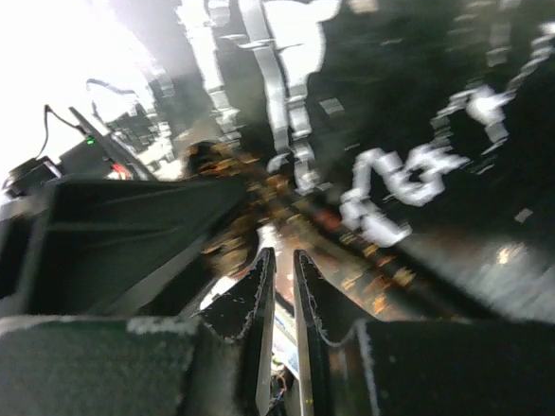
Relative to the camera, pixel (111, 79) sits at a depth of 27.0 centimetres.
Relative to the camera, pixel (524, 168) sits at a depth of 6.4 centimetres.
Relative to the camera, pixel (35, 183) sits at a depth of 48.8 centimetres.
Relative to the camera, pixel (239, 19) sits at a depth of 10.1 centimetres.
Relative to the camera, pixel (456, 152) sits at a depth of 7.4 centimetres.
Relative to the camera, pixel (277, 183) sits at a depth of 15.7 centimetres.
